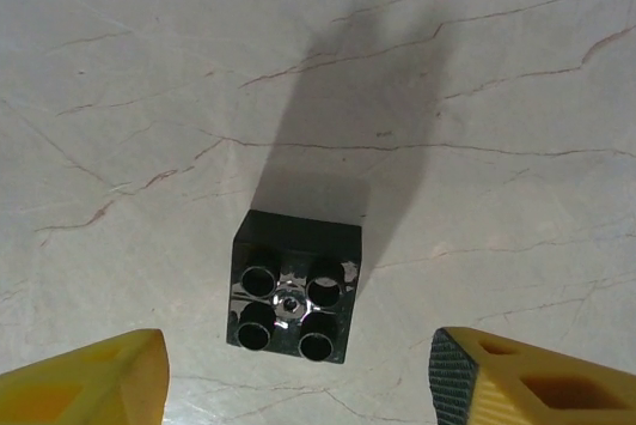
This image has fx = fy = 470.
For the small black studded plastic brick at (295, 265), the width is 0.031 meters.
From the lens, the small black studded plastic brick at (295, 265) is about 0.114 meters away.
